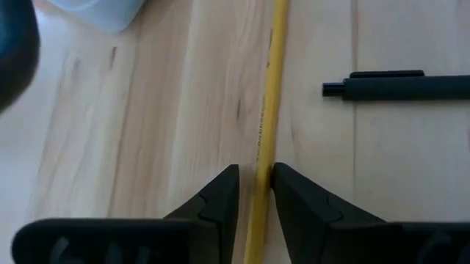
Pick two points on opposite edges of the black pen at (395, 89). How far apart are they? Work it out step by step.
Physical size ≈ 1.2 cm
Endpoints: (395, 70), (395, 100)
Apparent size = 100 − 70 = 30 px
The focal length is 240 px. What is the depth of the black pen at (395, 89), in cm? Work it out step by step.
Depth = focal length × physical size / apparent size = 240 × 1.2 / 30 = 9.6 cm
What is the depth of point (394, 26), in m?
0.102
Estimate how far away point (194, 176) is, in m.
0.111
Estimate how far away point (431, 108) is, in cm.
9.3
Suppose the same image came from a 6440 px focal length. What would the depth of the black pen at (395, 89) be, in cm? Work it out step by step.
Depth = focal length × physical size / apparent size = 6440 × 1.2 / 30 = 257.6 cm
